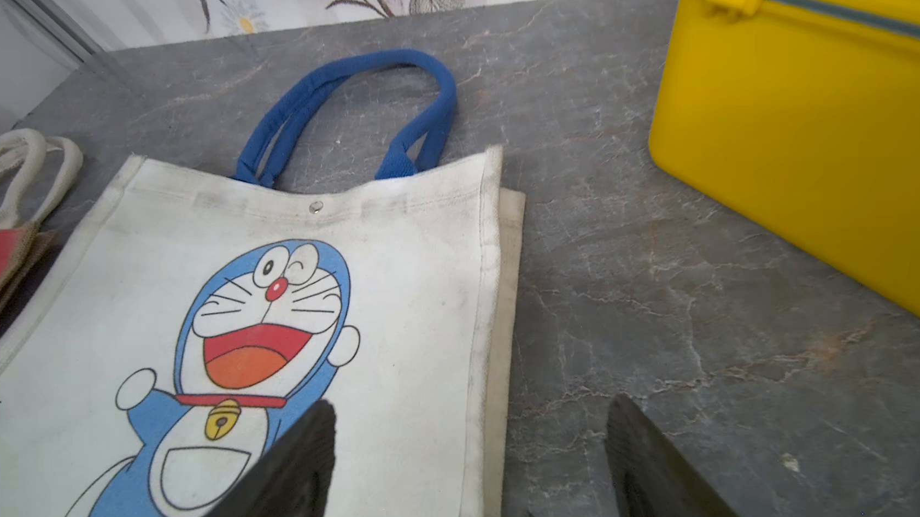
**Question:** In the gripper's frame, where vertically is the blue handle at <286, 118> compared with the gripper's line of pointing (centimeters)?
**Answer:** 0.1cm up.

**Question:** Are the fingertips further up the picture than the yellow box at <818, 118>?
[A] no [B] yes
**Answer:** A

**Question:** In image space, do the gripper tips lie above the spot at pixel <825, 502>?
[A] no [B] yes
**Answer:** B

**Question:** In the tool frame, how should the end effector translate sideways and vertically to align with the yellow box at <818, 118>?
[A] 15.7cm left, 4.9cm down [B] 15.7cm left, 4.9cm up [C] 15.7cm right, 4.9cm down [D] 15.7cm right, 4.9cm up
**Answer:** D

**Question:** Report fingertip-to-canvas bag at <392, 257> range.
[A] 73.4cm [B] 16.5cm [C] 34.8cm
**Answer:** B

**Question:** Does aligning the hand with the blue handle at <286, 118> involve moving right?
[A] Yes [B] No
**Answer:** B

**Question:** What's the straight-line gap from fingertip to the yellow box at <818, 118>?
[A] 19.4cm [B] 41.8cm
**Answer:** A

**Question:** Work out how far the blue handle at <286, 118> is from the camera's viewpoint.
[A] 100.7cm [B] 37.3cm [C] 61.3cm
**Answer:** B

